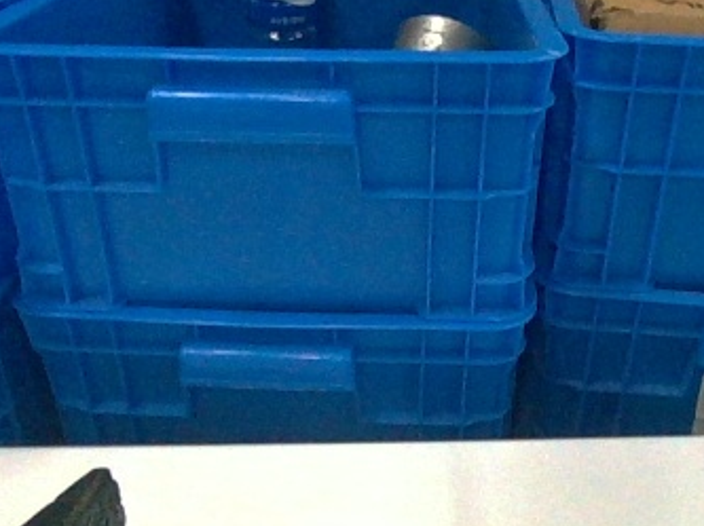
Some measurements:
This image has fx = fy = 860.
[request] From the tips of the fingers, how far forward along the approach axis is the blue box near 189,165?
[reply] 35.3 cm
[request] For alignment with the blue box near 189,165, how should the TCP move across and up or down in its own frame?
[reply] 12.1 cm to the left / 10.6 cm down
